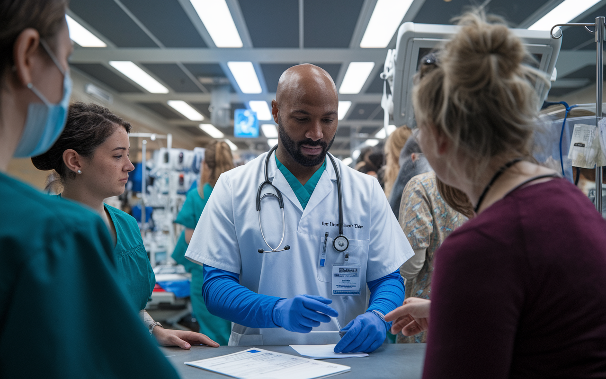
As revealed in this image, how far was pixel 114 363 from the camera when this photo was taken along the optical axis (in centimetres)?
56

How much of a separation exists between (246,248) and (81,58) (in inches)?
239

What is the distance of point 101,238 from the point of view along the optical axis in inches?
23.6

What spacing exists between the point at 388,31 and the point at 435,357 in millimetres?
5102

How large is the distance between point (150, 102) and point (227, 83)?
2502 mm

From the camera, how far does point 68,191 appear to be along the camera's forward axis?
1.54m

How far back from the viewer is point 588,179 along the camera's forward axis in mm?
1795

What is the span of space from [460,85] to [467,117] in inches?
2.1

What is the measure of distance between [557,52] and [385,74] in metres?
0.82

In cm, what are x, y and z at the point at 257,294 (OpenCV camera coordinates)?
(-14, 33, 131)

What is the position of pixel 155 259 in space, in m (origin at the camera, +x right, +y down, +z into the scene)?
(-1.90, 0.90, 5.35)

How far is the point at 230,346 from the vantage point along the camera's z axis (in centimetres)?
129

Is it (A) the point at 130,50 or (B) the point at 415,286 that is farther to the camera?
(A) the point at 130,50

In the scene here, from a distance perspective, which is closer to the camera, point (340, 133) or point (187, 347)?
point (187, 347)

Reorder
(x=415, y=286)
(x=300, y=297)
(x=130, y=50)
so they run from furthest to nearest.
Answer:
(x=130, y=50)
(x=415, y=286)
(x=300, y=297)

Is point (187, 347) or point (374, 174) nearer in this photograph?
point (187, 347)

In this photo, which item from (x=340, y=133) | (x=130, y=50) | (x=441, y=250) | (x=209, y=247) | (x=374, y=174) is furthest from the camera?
(x=340, y=133)

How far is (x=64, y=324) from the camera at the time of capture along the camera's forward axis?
0.51 m

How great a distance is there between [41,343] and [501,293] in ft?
1.99

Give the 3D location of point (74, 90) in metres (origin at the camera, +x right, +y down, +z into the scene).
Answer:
(-3.81, -1.65, 6.95)

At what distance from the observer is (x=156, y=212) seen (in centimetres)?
535

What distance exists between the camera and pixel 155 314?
4.77 meters

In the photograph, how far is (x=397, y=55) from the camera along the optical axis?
1919 millimetres
